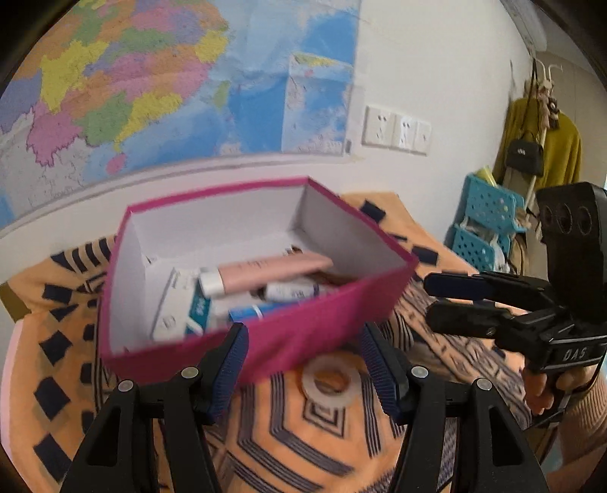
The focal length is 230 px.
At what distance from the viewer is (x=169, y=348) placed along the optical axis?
123 millimetres

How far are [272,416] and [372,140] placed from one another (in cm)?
50.8

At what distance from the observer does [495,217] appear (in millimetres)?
640

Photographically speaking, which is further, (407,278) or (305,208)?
(305,208)

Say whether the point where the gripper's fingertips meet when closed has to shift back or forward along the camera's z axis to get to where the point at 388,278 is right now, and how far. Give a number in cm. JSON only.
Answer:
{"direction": "forward", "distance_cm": 7.5}

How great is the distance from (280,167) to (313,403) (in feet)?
1.19

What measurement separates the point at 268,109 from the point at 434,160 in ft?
1.69

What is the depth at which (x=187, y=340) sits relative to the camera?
12.8 cm

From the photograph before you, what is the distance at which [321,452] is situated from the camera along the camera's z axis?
15.9 cm

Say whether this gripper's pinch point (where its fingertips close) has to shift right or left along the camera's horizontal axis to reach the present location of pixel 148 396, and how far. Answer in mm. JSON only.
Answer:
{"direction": "left", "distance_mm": 53}

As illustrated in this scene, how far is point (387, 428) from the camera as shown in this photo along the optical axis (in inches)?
7.00

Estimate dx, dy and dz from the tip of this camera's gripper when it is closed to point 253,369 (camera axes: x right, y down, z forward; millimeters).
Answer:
(-44, 56, 58)

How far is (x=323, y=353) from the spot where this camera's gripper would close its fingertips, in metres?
0.12

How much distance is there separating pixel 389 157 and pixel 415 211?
0.779ft

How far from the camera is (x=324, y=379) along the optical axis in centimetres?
22.2

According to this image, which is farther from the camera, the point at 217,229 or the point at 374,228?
the point at 217,229

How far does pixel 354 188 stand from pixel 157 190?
0.39 m

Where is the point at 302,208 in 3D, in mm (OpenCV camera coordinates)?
(-2, -104, 407)

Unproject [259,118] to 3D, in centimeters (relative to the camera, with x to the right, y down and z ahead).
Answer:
(-7.2, -23.6, 31.4)

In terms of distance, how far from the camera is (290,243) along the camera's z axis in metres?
0.40

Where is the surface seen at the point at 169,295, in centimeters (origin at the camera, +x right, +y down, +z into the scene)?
(-16.7, 3.6, 25.4)

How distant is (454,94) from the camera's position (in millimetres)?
442

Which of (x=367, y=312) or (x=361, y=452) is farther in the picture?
(x=367, y=312)

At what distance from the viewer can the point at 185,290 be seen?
26.5 centimetres

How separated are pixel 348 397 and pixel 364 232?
0.649 ft

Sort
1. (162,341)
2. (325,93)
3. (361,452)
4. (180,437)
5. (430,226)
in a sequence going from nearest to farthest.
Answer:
(180,437), (361,452), (162,341), (325,93), (430,226)

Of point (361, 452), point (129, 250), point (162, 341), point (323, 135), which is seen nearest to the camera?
point (361, 452)
